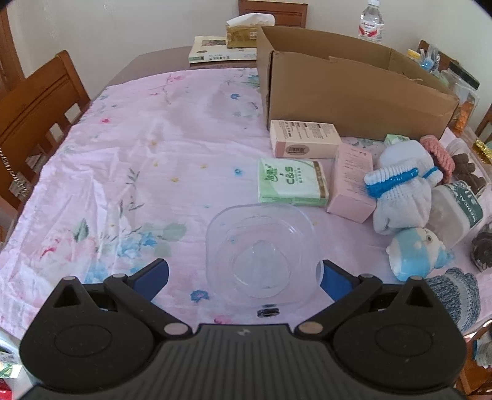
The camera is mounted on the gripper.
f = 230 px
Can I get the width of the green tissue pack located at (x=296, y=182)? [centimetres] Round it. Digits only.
6
